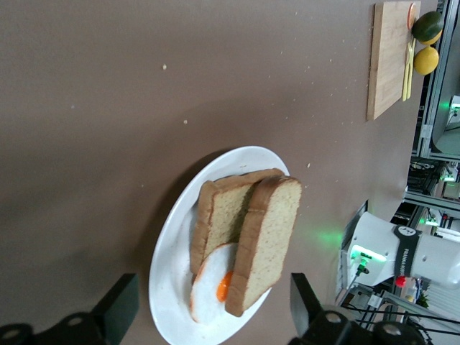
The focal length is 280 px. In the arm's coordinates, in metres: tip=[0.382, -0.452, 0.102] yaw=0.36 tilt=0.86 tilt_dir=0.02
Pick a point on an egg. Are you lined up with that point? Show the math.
Egg: at (210, 287)
Going straight down, the gripper lands at: (124, 222)
Offset right in the image ≈ 0.064 m
Offset up in the image ≈ -0.093 m
Image right, in the arm's axes = (cos(yaw), sin(yaw)) = (cos(0.36), sin(0.36)) = (0.936, 0.352)
Image up, in the arm's axes = (-sin(yaw), cos(yaw)) = (-0.352, 0.936)
Move = offset right * image right + offset up * image up = 0.064 * (0.936, 0.352) + (-0.093) * (-0.352, 0.936) = (0.093, -0.065) m
Target = tip + move = (0.382, -0.452) + (0.093, -0.065) = (0.475, -0.517) m
Length of the move = sqrt(0.093^2 + (-0.065)^2) = 0.113 m
Lined up (within 0.02 m)? 0.113 >= 0.02, so no
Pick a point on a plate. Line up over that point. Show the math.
Plate: at (169, 280)
Going straight down, the gripper lands at: (124, 222)
Offset right in the image ≈ 0.027 m
Offset up in the image ≈ -0.069 m
Image right, in the arm's axes = (cos(yaw), sin(yaw)) = (cos(0.36), sin(0.36)) = (0.936, 0.352)
Image up, in the arm's axes = (-sin(yaw), cos(yaw)) = (-0.352, 0.936)
Move = offset right * image right + offset up * image up = 0.027 * (0.936, 0.352) + (-0.069) * (-0.352, 0.936) = (0.050, -0.055) m
Target = tip + move = (0.382, -0.452) + (0.050, -0.055) = (0.432, -0.507) m
Length of the move = sqrt(0.050^2 + (-0.055)^2) = 0.074 m
Lined up before moving (within 0.02 m)? 0.074 >= 0.02, so no
